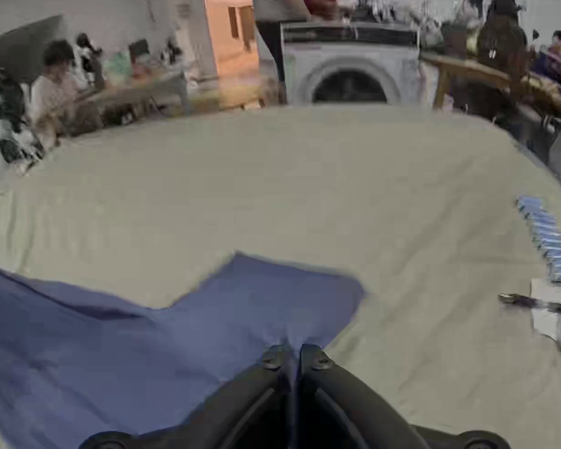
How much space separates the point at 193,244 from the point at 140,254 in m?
0.09

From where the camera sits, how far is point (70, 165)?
0.74 meters

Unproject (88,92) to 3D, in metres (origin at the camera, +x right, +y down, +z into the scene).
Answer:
(-1.077, -0.741, 1.072)

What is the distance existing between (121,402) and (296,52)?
3.988ft

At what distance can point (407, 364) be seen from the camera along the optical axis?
0.20 metres

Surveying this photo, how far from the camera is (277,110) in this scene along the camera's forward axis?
822mm

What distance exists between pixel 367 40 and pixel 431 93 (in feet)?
1.24

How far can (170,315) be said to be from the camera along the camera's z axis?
9.77 inches

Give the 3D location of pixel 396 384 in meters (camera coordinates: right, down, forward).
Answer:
(0.105, 0.146, 0.192)

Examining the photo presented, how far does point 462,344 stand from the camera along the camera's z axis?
20.3 cm

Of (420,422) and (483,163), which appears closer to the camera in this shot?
(420,422)

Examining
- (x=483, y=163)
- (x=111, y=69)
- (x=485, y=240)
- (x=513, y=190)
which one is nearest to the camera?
(x=485, y=240)

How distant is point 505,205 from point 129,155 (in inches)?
36.86

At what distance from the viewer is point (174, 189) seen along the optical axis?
19.09 inches

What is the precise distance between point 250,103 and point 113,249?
52.63 inches

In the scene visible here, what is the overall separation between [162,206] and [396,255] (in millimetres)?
396

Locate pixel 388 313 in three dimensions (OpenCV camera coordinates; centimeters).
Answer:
(11.4, 9.3, 24.8)

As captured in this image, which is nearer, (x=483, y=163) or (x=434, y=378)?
(x=434, y=378)

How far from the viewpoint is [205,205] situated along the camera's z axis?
43.1 cm

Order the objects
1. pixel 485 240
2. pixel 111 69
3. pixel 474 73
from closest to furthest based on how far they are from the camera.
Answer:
pixel 485 240 < pixel 474 73 < pixel 111 69

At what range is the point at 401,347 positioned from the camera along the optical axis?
0.22 metres

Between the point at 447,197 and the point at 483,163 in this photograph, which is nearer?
the point at 447,197

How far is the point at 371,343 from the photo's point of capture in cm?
22.7
